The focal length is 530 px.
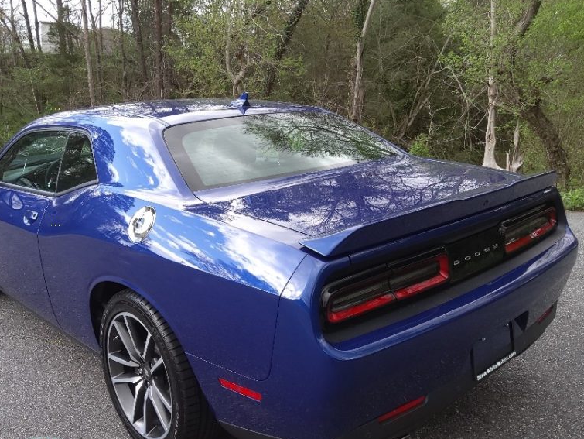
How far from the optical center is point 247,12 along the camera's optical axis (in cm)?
1525

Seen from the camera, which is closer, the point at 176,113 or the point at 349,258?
the point at 349,258

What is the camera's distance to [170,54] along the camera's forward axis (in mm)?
18935

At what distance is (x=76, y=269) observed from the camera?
250cm

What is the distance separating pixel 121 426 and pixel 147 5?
2668 centimetres

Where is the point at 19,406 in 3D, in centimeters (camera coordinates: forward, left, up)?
(263, 139, -96)

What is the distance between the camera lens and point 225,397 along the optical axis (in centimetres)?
187

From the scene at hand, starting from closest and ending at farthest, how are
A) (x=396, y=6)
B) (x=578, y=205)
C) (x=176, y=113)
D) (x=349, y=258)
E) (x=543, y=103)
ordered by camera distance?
(x=349, y=258)
(x=176, y=113)
(x=578, y=205)
(x=543, y=103)
(x=396, y=6)

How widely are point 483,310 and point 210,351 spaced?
3.25 feet

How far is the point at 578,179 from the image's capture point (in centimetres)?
1732

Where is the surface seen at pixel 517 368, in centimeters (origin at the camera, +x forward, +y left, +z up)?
(291, -122, -80)

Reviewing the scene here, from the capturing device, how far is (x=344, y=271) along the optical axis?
1.66m

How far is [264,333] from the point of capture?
65.6 inches

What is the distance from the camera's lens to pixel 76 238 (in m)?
2.46

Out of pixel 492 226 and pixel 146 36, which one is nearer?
pixel 492 226

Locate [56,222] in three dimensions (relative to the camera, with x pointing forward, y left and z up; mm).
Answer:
(2620, 1185, -16)

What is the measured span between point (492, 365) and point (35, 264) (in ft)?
7.72

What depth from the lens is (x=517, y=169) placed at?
19.5 meters

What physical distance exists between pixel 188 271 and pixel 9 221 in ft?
5.73

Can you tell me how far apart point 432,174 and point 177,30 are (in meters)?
19.4

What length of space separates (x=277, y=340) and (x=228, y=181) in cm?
95

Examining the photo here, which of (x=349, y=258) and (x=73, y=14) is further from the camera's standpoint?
(x=73, y=14)

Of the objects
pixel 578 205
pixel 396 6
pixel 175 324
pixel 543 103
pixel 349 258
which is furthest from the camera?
pixel 396 6
